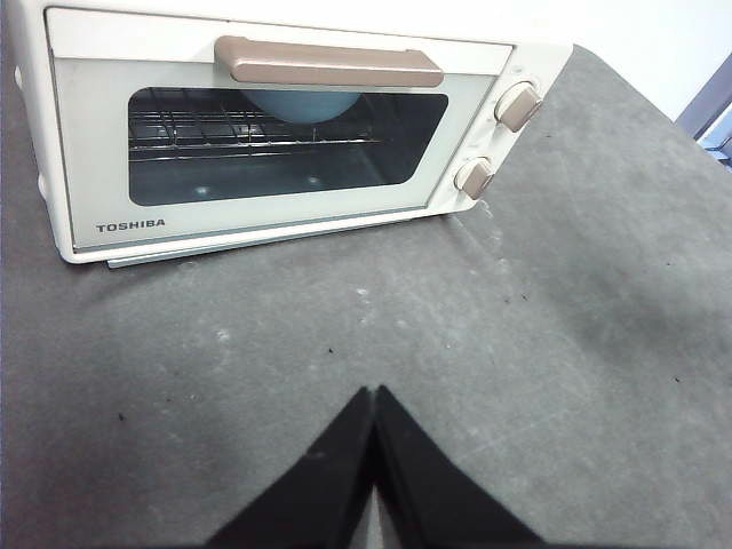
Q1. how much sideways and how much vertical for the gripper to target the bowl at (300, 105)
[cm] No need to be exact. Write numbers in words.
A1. Five centimetres left, six centimetres up

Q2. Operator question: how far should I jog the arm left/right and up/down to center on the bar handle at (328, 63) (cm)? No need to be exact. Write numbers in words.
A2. Three centimetres left, eight centimetres up

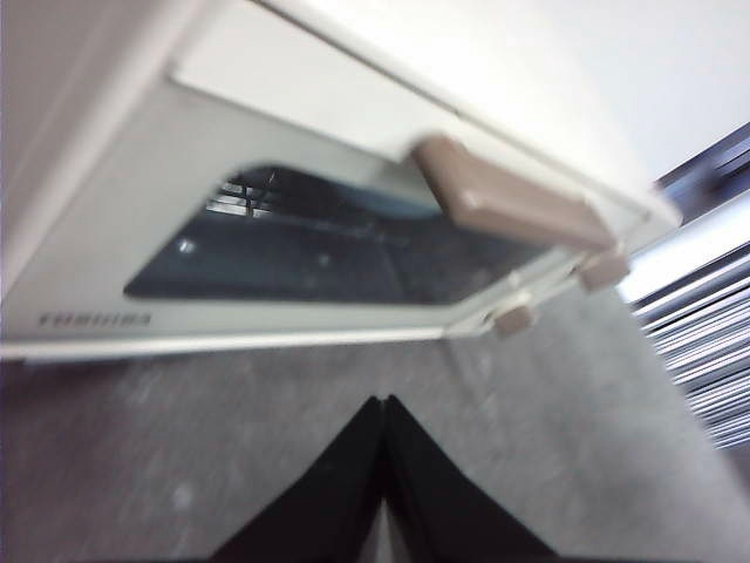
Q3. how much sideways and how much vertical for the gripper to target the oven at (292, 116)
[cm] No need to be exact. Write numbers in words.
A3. Two centimetres left, six centimetres up

